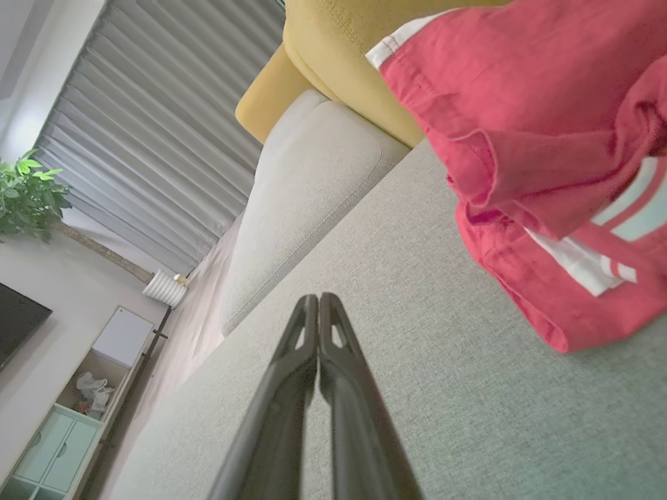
Could you estimate how far the spot at pixel <119, 210> is from the camera?
3.8 m
Along the optical axis, what's the offset from the spot at pixel <618, 275> to the spot at pixel <108, 112>?
3.3 m
How far away from the viewer does the spot at pixel <240, 17> sit?
3.2 m
The spot at pixel <48, 377> — depth?
2.3 m
Does the spot at pixel <492, 477> lie beyond 0.23 m of the camera? (yes/no)
No
